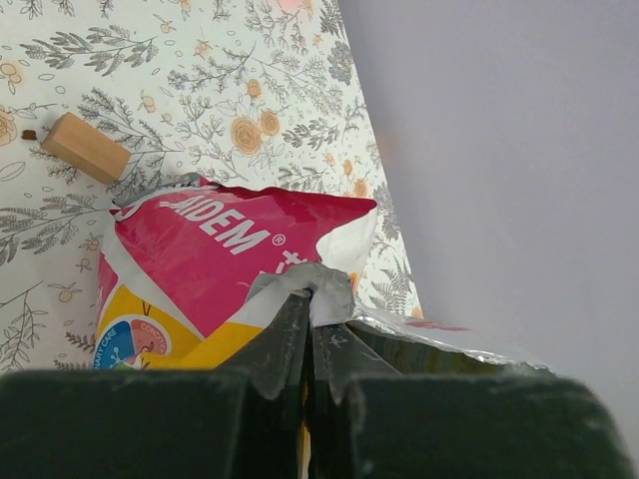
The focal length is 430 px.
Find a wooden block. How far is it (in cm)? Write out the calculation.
Pixel: (76, 142)
Endpoints: (77, 167), (98, 131)
Apparent size = sqrt((98 - 77)**2 + (167 - 131)**2) = 42 px
Actual size ~ 3.0 cm
Distance = focal length * actual size / apparent size = 430 * 3.0 / 42 = 30.7 cm
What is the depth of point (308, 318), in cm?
11.2
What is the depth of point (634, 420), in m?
0.617
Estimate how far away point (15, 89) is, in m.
0.291
